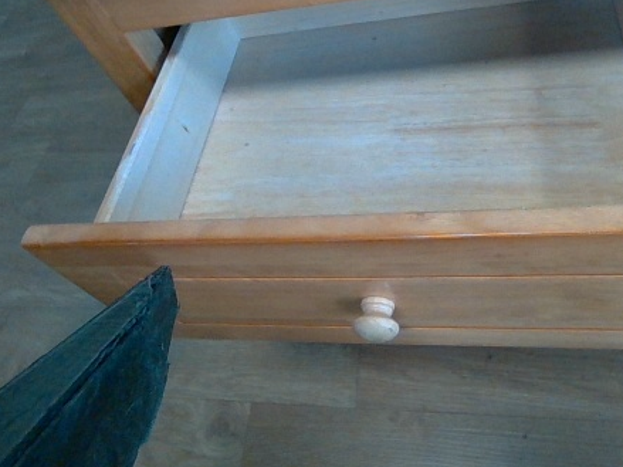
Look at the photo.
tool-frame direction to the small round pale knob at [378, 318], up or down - down
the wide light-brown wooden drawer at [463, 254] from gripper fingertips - 16.7 cm
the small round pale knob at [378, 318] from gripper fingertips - 20.6 cm
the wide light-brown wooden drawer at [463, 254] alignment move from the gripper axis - right 4.4 cm, down 10.0 cm
